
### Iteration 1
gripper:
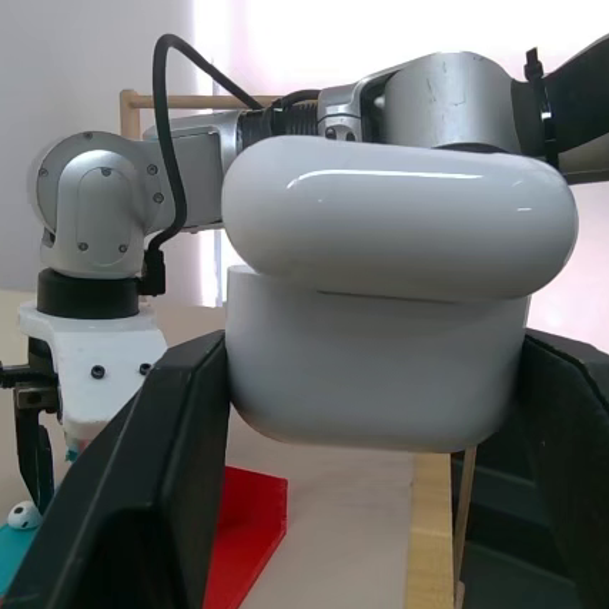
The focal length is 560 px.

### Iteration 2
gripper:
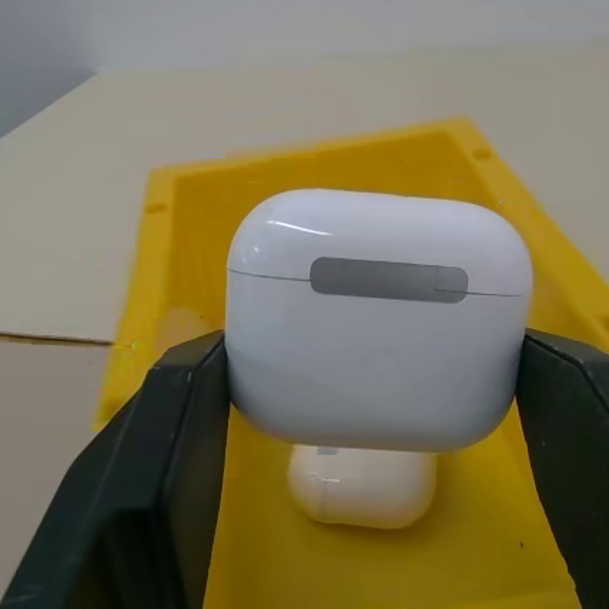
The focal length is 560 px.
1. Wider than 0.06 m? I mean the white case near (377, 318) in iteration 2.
No.
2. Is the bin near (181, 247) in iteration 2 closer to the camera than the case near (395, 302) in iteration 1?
No.
